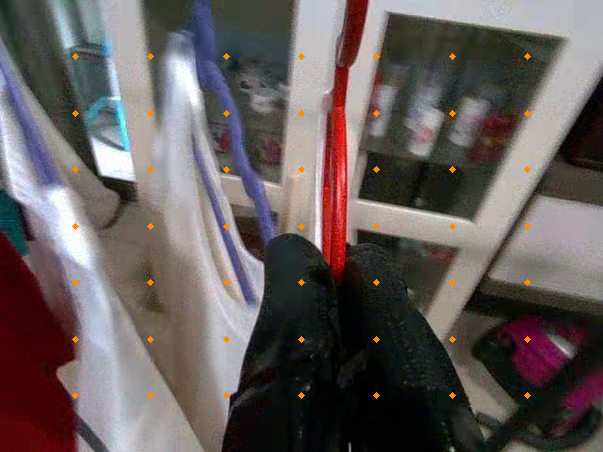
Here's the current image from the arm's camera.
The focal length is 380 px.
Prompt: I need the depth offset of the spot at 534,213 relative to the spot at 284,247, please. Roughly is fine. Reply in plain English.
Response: The difference in camera distance, the spot at 534,213 minus the spot at 284,247, is 59 cm.

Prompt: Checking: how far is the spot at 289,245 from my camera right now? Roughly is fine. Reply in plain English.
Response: The picture puts the spot at 289,245 at a depth of 9 cm.

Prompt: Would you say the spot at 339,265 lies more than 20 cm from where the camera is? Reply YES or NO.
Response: NO

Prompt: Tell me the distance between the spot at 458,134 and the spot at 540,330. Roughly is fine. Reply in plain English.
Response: The spot at 458,134 and the spot at 540,330 sit about 54 cm from each other.

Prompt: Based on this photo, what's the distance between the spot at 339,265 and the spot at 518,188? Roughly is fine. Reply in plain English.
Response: The distance separating the spot at 339,265 and the spot at 518,188 is roughly 66 cm.

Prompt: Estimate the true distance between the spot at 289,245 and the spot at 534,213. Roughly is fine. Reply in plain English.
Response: The distance of the spot at 289,245 from the spot at 534,213 is about 72 cm.

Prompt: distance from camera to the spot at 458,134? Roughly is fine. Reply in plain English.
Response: The spot at 458,134 has a depth from the camera of 66 cm.

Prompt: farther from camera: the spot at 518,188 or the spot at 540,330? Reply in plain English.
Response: As for the spot at 518,188 and the spot at 540,330, the farther away is the spot at 540,330.

